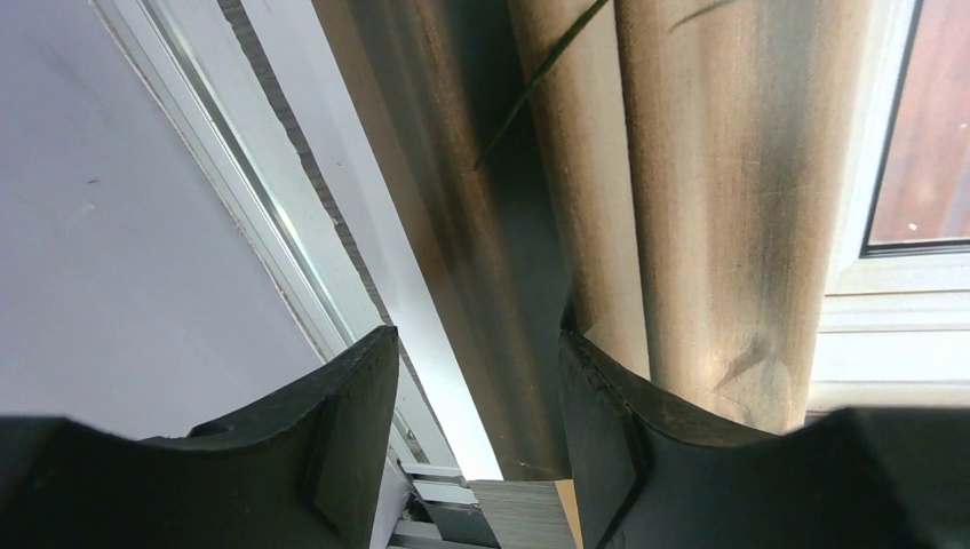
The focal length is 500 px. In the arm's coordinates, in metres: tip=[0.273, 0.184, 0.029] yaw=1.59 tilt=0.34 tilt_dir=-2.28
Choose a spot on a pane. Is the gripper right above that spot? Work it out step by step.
Pane: at (924, 191)
Going straight down, the gripper lands at: (486, 311)
Gap right in the image ≈ 0.098 m
Gap up in the image ≈ 0.055 m
Image right, in the arm's axes = (cos(yaw), sin(yaw)) = (cos(1.59), sin(1.59)) = (-0.019, 1.000)
Image up, in the arm's axes = (-sin(yaw), cos(yaw)) = (-1.000, -0.019)
Move = gap right * image right + gap up * image up = 0.098 * (-0.019, 1.000) + 0.055 * (-1.000, -0.019) = (-0.057, 0.097) m
New position = tip + move = (0.273, 0.184) + (-0.057, 0.097) = (0.216, 0.281) m
Length of the move = sqrt((-0.057)^2 + 0.097^2) = 0.113 m
Lined up (within 0.02 m)? 0.113 >= 0.02, so no
